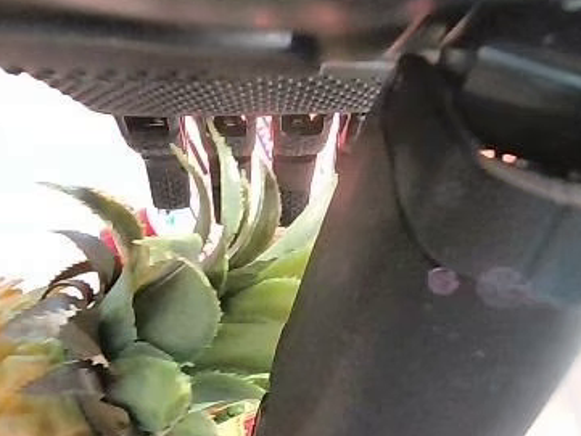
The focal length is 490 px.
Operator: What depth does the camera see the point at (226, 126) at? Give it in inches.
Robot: 5
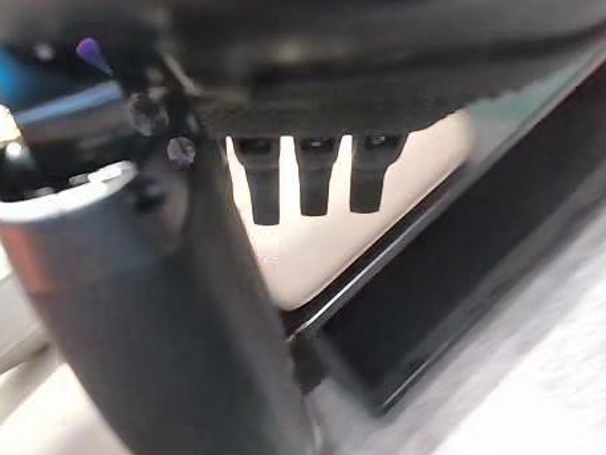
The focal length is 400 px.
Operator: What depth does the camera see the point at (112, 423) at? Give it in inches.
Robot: 3
